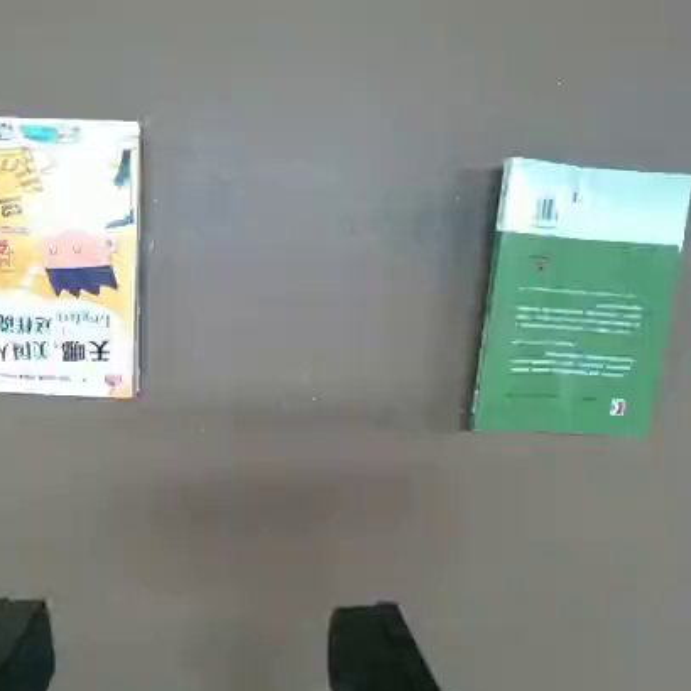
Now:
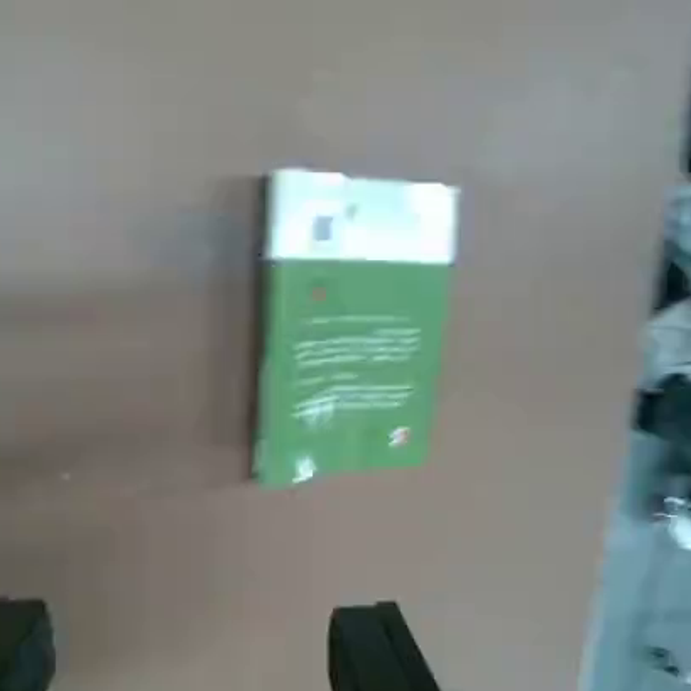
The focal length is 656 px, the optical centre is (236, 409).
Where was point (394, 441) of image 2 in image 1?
[612, 411]
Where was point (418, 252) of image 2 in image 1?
[644, 235]
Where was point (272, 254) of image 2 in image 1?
[498, 229]
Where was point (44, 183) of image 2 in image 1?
[321, 173]
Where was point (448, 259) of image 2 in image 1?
[677, 243]
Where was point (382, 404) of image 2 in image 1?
[600, 374]
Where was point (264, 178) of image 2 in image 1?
[500, 168]
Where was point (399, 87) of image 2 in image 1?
[635, 88]
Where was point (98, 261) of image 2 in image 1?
[355, 232]
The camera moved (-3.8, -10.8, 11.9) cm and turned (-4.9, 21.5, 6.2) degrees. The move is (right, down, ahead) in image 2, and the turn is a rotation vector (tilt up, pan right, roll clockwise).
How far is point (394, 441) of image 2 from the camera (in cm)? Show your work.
In image 1: (612, 411)
Lens distortion: small
With the camera's turn undone = (612, 411) rotated by (4.9, -21.5, -6.2) degrees = (329, 334)
Disparity in y = 334 - 441 = -107 px
Pixels from centre = 334 - 409 = -75 px
Depth = (focal length × move down - pixels from centre × move ahead) / disparity = (656 × (-10.8) - (-75) × 11.9) / (-107) = (-7084.8 - (-892.5)) / (-107) = -6192.3 / (-107) = 57.9 cm
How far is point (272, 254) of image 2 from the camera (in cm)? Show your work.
In image 1: (498, 229)
Lens distortion: small
With the camera's turn undone = (498, 229) rotated by (4.9, -21.5, -6.2) degrees = (220, 168)
Disparity in y = 168 - 254 = -86 px
Pixels from centre = 168 - 409 = -241 px
Depth = (focal length × move down - pixels from centre × move ahead) / disparity = (656 × (-10.8) - (-241) × 11.9) / (-86) = (-7084.8 - (-2867.9)) / (-86) = -4216.9 / (-86) = 49.0 cm
